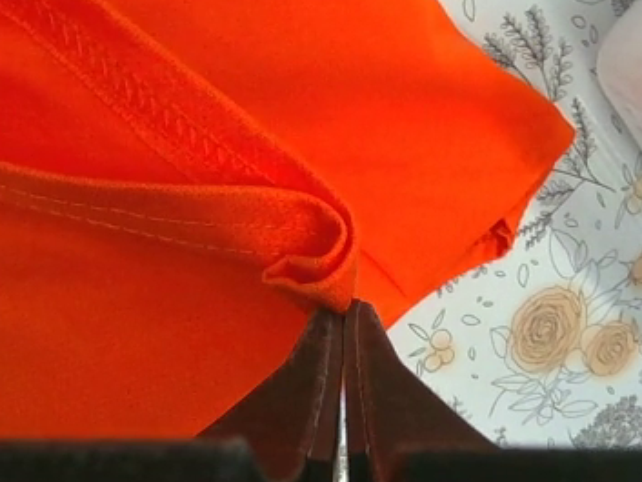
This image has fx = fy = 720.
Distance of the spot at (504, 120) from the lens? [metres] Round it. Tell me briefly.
Estimated at 0.24m.

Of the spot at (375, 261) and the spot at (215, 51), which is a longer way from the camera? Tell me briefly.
The farther one is the spot at (375, 261).

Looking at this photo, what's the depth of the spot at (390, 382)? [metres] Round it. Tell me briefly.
Approximately 0.10m.

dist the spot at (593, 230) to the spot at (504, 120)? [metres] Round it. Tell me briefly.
0.08m

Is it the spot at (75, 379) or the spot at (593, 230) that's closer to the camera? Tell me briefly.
The closer one is the spot at (75, 379).

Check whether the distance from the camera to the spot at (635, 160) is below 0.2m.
No

